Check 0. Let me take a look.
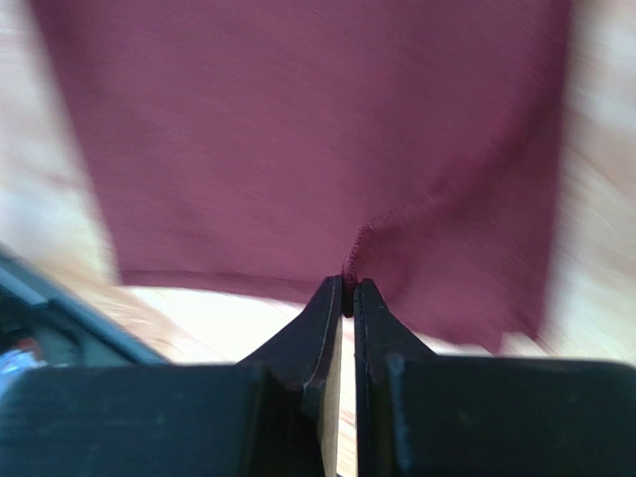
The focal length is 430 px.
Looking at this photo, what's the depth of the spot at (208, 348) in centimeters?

30.7 cm

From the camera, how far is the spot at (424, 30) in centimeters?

14.7 cm

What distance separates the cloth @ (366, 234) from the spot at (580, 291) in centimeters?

9.1 cm

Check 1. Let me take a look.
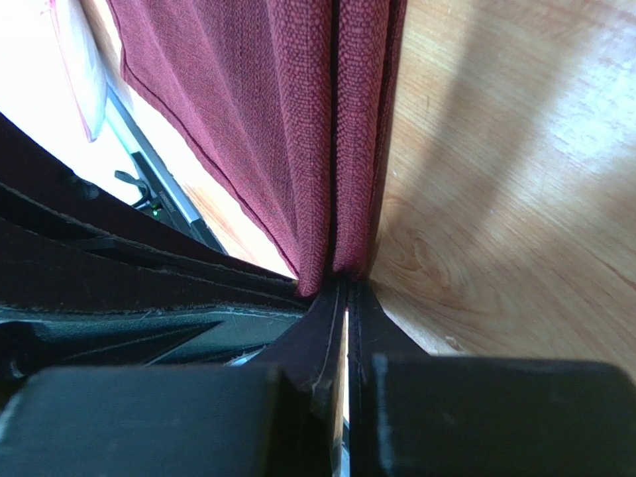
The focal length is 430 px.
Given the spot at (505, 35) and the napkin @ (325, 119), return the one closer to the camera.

the spot at (505, 35)

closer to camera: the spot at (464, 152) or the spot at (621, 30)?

the spot at (621, 30)

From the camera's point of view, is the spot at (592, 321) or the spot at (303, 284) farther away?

the spot at (303, 284)

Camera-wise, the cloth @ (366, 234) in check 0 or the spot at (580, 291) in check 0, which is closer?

the spot at (580, 291) in check 0

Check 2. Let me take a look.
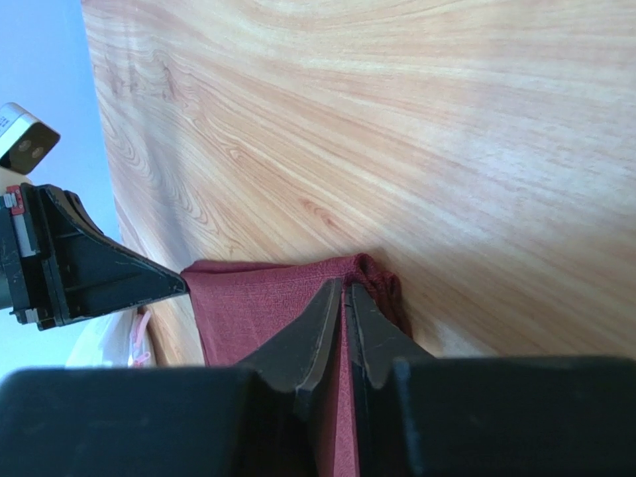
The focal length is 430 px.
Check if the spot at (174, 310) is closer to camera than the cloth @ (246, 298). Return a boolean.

false

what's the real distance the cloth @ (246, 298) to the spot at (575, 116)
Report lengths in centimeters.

19.8 cm

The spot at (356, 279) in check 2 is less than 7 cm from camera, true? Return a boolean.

false

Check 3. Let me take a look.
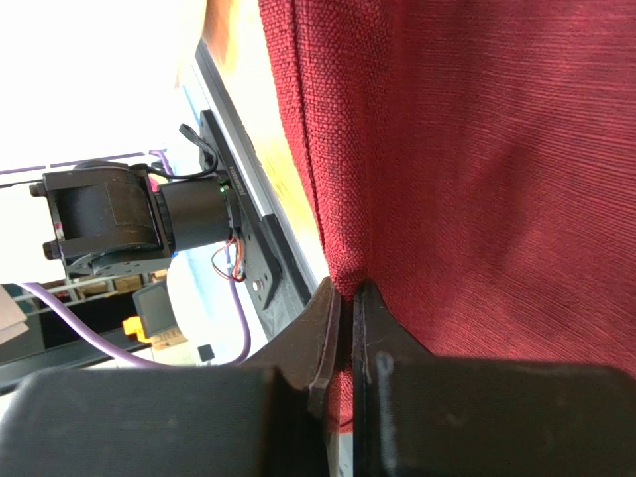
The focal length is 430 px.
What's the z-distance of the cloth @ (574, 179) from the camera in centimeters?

11.2 cm

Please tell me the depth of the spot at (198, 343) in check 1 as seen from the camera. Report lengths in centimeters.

12.5 cm

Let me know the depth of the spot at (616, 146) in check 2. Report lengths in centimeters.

8.0 cm

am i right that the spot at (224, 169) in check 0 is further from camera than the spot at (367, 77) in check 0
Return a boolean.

true

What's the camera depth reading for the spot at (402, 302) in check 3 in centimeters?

15.9 cm

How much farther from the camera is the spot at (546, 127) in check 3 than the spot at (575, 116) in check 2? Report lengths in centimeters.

3.1 cm

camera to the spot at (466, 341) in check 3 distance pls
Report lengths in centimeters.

16.0 cm

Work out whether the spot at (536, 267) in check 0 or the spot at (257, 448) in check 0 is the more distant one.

the spot at (536, 267) in check 0

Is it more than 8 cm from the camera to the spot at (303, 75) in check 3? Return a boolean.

true

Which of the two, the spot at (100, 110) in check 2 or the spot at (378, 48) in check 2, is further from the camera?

the spot at (100, 110) in check 2

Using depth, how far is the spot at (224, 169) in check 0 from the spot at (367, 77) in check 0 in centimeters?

9.2 cm

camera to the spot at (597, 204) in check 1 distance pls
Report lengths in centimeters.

6.5 cm

